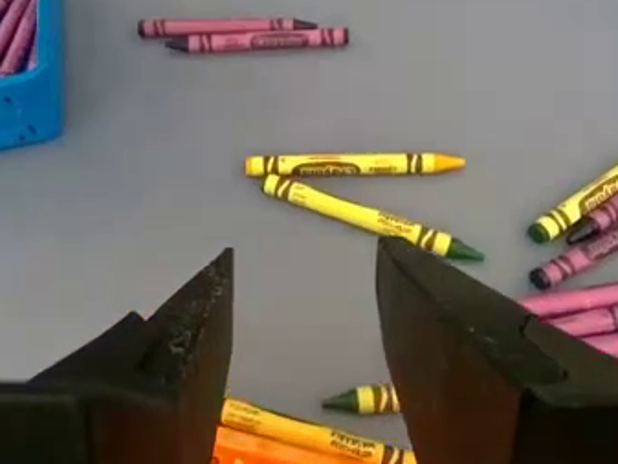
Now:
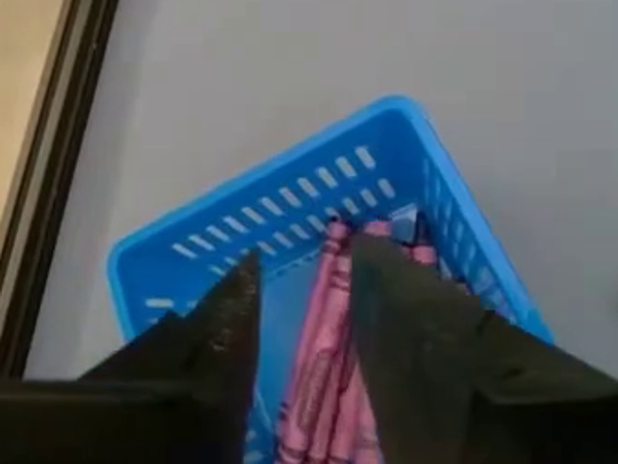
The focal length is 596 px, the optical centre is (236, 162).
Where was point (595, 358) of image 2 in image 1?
[105, 52]
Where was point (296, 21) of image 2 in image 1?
out of view
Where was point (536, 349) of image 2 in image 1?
on the gripper
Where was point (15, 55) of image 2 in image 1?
out of view
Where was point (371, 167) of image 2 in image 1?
out of view
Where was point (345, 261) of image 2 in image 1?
out of view
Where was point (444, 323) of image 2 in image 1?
on the gripper
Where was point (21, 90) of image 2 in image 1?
out of view
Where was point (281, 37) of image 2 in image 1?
out of view
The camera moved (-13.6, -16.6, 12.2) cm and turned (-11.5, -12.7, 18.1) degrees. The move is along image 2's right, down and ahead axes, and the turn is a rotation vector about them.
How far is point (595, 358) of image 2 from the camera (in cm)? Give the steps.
Match in image 1: (105, 52)
Lens distortion: small
Without the rotation = (105, 52) rotated by (11.5, 12.7, -18.1) degrees = (187, -44)
Shift in x = 187 - 595 = -408 px
Pixels from centre = 187 - 236 = -49 px
Depth = (focal length * move right - pixels from centre * move ahead) / shift = (596 * (-13.6) - (-49) * 12.2) / (-408) = (-8105.6 - (-597.8)) / (-408) = -7507.8 / (-408) = 18.4 cm
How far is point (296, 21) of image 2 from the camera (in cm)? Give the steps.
Match in image 1: out of view, so can't triangulate
Estimated depth ≈ 26.3 cm
